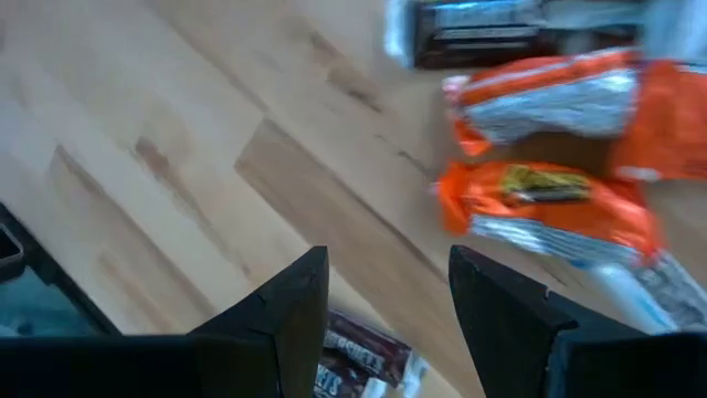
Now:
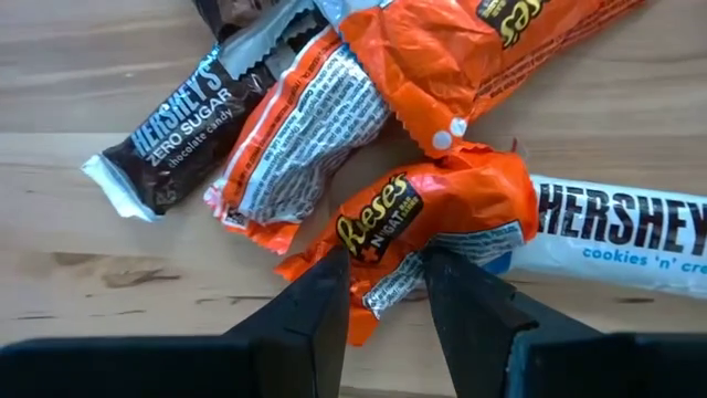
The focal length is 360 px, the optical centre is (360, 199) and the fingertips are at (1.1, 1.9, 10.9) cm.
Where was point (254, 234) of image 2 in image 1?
[456, 128]
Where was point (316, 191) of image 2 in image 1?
[522, 136]
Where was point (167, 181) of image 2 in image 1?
[436, 53]
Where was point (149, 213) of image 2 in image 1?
[407, 63]
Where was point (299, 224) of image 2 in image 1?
[490, 145]
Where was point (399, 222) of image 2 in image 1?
[559, 198]
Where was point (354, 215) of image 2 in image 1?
[537, 170]
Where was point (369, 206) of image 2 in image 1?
[552, 173]
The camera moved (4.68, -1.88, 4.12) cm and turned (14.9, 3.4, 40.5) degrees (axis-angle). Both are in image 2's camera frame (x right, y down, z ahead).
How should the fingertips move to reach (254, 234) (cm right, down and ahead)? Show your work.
Same point in image 1: (456, 128)
Lens distortion: small
Without the rotation = (456, 128) rotated by (-14.9, -3.4, -40.5) degrees = (397, 179)
Parallax in x = 397 - 254 = 143 px
Pixels from centre = 397 - 360 = 37 px
Depth = (focal length × move right - pixels from centre × move ahead) / parallax = (360 × 4.68 - 37 × 4.12) / 143 = (1684.8 - 152.44) / 143 = 1532.36 / 143 = 10.7 cm
Right of the camera = (x - centre x) × depth / focal length = (254 - 360) × 10.7 / 360 = -3.2 cm
Down from the camera = (y - centre y) × depth / focal length = (234 - 199) × 10.7 / 360 = 1.0 cm
From the fingertips = (right, down, depth) - fingertips = (-3.2, 1.0, 10.7) - (1.1, 1.9, 10.9) = (-4.3, -0.9, -0.2) cm
Would closing now pinch that exact spot? maybe
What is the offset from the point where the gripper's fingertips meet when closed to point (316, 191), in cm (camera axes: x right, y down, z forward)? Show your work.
Same point in image 1: (522, 136)
Lens distortion: small
Without the rotation = (522, 136) rotated by (-14.9, -3.4, -40.5) degrees = (448, 146)
Parallax in x = 448 - 316 = 132 px
Pixels from centre = 448 - 360 = 88 px
Depth = (focal length × move right - pixels from centre × move ahead) / parallax = (360 × 4.68 - 88 × 4.12) / 132 = (1684.8 - 362.56) / 132 = 1322.24 / 132 = 10.0 cm
Right of the camera = (x - centre x) × depth / focal length = (316 - 360) × 10.0 / 360 = -1.2 cm
Down from the camera = (y - centre y) × depth / focal length = (191 - 199) × 10.0 / 360 = -0.2 cm
From the fingertips = (right, down, depth) - fingertips = (-1.2, -0.2, 10.0) - (1.1, 1.9, 10.9) = (-2.3, -2.1, -0.9) cm
Would closing now pinch that exact spot? no
